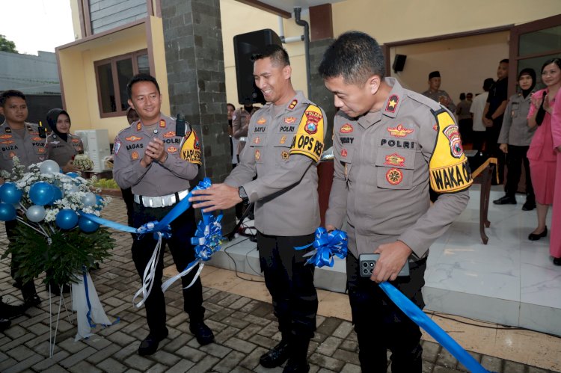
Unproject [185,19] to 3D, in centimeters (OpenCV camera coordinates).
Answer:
(-116, -205, 459)

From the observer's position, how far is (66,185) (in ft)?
9.34

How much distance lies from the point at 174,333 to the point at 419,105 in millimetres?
2647

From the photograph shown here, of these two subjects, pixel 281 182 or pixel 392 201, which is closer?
pixel 392 201

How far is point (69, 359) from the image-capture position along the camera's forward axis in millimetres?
2869

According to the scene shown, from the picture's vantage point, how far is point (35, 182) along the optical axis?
110 inches

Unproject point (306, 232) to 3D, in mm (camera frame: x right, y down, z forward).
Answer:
(163, 292, 2371)

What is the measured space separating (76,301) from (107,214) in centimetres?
499

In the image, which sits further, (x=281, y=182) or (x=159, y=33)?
(x=159, y=33)

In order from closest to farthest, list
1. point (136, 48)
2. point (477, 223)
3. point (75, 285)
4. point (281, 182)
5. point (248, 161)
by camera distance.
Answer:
1. point (281, 182)
2. point (248, 161)
3. point (75, 285)
4. point (477, 223)
5. point (136, 48)

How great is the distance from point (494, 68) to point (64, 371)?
14.7 meters

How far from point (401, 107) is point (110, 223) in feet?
7.19

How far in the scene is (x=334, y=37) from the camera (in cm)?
782

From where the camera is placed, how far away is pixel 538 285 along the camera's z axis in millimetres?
3092

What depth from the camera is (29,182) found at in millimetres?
2848

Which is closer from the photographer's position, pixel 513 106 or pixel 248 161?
pixel 248 161

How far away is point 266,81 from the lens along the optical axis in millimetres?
2291

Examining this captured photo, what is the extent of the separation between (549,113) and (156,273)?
163 inches

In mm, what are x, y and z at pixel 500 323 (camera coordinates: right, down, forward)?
(1727, 1077, 2957)

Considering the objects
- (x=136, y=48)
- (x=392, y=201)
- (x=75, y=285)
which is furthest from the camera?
(x=136, y=48)

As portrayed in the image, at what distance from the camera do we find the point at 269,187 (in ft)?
6.95

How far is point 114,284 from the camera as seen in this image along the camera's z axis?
4.27 metres

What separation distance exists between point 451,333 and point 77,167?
4126 mm
